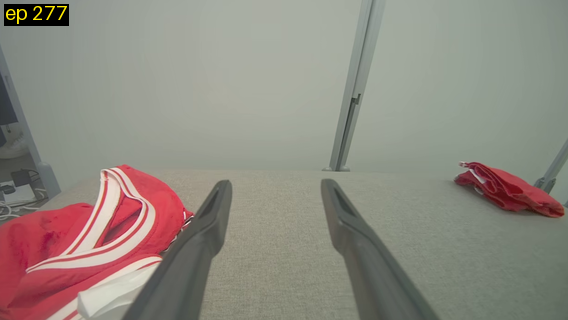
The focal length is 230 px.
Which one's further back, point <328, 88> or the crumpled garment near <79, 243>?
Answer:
Point <328, 88>.
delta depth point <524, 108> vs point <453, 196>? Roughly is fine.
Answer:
0.37 m.
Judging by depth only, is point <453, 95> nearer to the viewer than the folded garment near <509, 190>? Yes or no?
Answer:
No.
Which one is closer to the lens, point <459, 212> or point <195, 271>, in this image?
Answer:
Point <195, 271>.
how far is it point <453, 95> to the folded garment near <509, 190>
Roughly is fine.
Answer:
0.51 m.
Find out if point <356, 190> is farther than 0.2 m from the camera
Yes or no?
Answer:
Yes.
